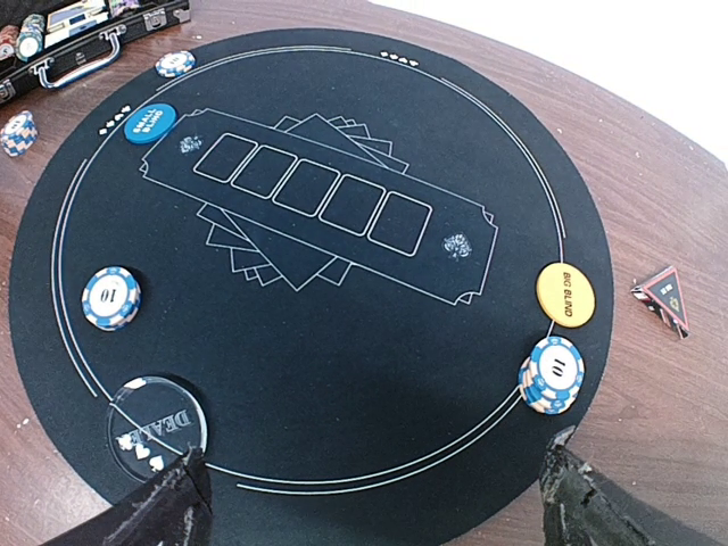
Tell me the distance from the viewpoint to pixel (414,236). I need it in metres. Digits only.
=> 0.258
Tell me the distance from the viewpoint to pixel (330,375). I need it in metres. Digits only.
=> 0.208
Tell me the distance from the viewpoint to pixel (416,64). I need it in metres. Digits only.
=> 0.362
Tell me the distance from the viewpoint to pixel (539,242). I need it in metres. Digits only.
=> 0.269
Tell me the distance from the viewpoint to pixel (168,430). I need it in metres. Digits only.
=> 0.176
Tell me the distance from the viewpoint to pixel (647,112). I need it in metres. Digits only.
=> 0.425
